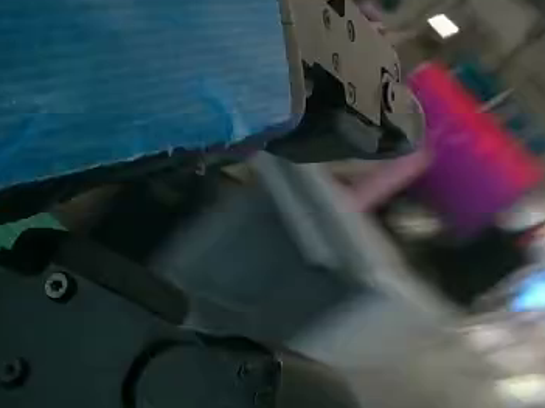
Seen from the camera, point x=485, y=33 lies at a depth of 481.5 centimeters.
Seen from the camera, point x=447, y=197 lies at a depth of 213.1 centimeters.
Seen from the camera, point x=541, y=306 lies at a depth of 433.3 centimeters.
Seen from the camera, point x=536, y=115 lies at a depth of 463.6 centimeters.
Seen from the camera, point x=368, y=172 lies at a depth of 193.4 centimeters.
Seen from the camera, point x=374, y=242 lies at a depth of 191.2 centimeters.
